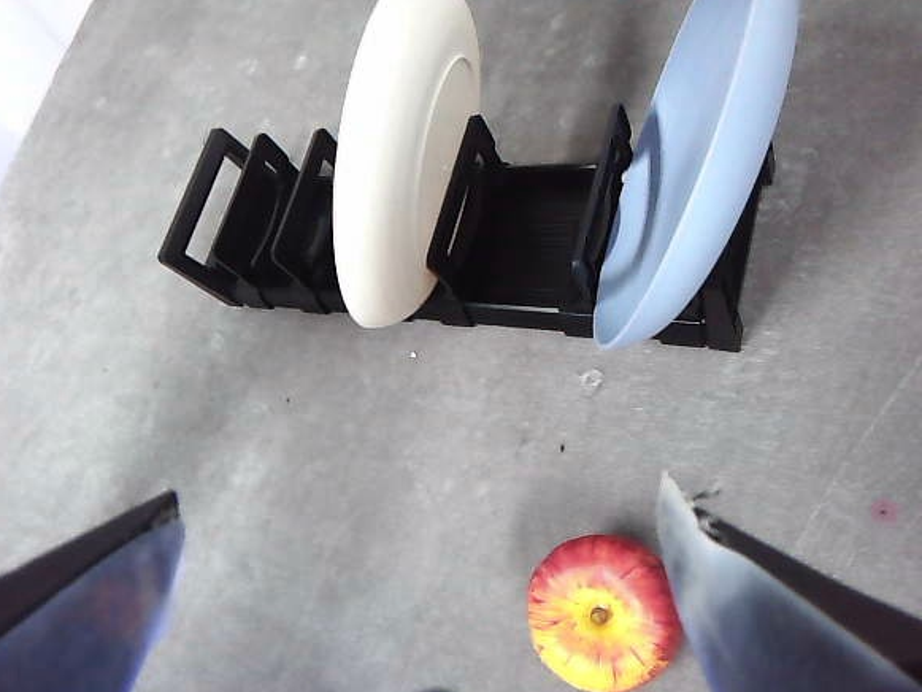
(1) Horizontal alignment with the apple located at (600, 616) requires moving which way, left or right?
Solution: Hmm, right.
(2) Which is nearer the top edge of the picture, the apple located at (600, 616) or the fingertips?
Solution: The fingertips are closer to the top edge than the apple located at (600, 616).
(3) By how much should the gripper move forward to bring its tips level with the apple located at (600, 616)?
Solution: 0.142 m more.
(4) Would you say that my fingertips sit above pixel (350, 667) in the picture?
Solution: Yes.
